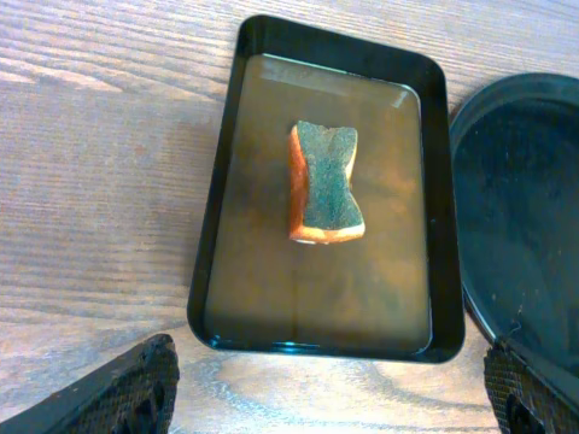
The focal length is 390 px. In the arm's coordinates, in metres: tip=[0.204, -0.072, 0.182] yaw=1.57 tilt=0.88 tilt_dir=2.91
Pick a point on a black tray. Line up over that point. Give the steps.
Black tray: at (274, 36)
Going straight down, the gripper lands at: (252, 371)
Error right in the picture ≈ -0.008 m (measured in the arm's xy plane; from this camera angle, the point appears right of the landing spot)
Error up in the picture ≈ 0.276 m
Picture right, in the arm's axes = (cos(yaw), sin(yaw)) = (cos(1.57), sin(1.57)) = (0.001, 1.000)
Picture up, in the arm's axes = (-sin(yaw), cos(yaw)) = (-1.000, 0.001)
Move = error right × picture right + error up × picture up = -0.008 × (0.001, 1.000) + 0.276 × (-1.000, 0.001) = (-0.276, -0.008) m
Goal = tip + move = (0.204, -0.072) + (-0.276, -0.008) = (-0.072, -0.080) m
Distance to move = √((-0.276)² + (-0.008)²) = 0.276 m
Lined up before moving (within 0.02 m)? 0.276 ≥ 0.02, so no
